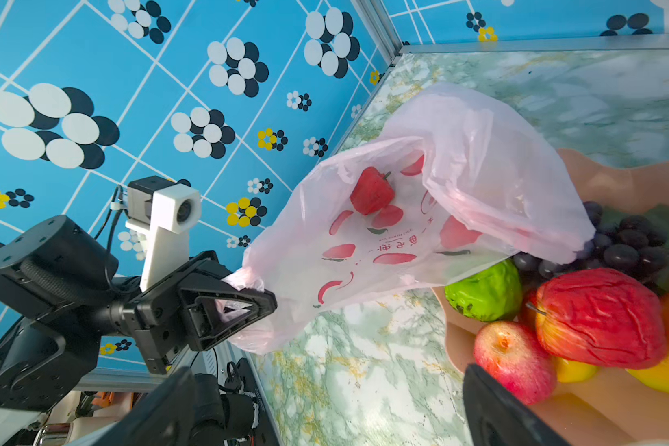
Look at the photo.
Of the two ends of the x-interval covering the bumpy green fruit seen at [485, 296] and the bumpy red fruit seen at [599, 327], which, right or left, is set by the bumpy green fruit seen at [485, 296]? Left
If x-coordinates increased from the right edge toward the left edge, would the bumpy green fruit seen at [485, 296] have a lower x-coordinate than the bumpy red fruit seen at [599, 327]? No
